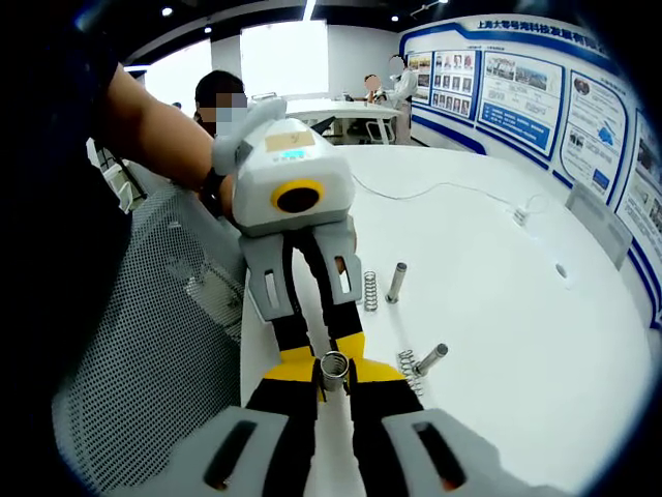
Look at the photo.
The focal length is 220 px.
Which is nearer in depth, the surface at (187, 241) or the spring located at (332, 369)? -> the spring located at (332, 369)
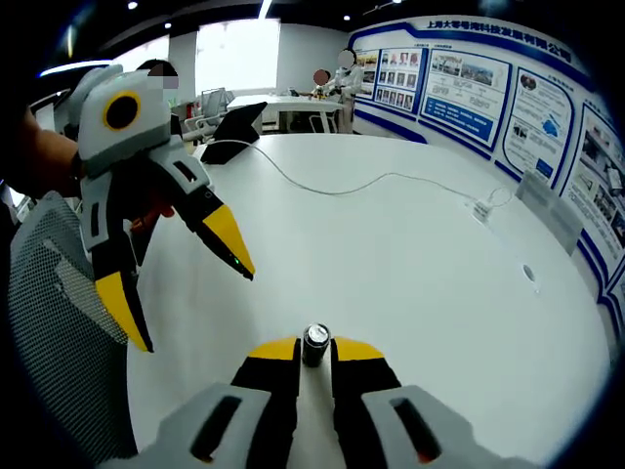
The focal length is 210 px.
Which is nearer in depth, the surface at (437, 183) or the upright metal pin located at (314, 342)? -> the upright metal pin located at (314, 342)
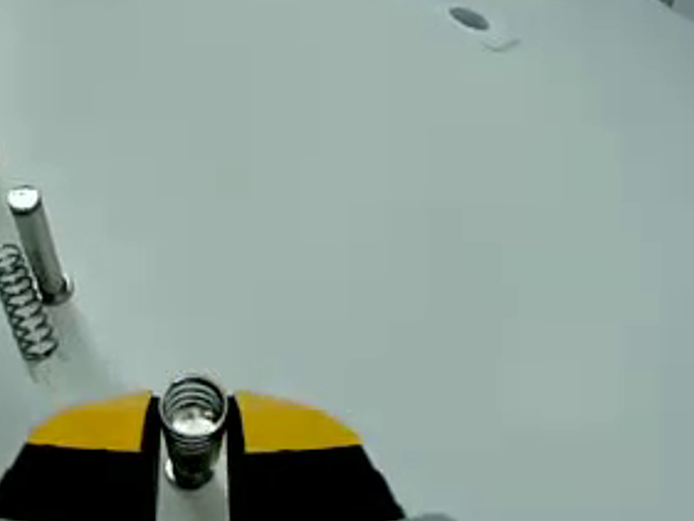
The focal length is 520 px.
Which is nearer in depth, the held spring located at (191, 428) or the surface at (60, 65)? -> the held spring located at (191, 428)
